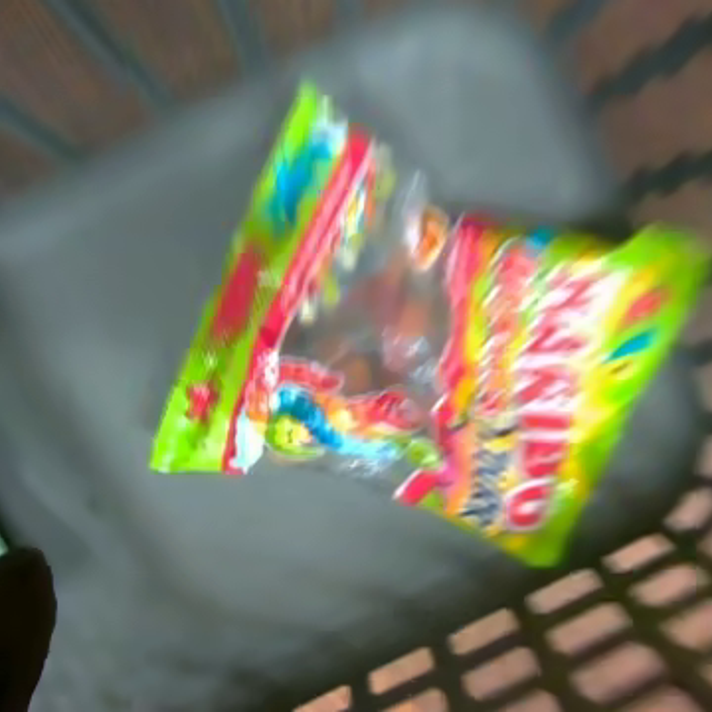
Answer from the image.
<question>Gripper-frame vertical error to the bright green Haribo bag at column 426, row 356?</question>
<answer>37 mm down</answer>
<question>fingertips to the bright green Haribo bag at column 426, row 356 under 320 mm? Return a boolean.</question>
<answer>true</answer>
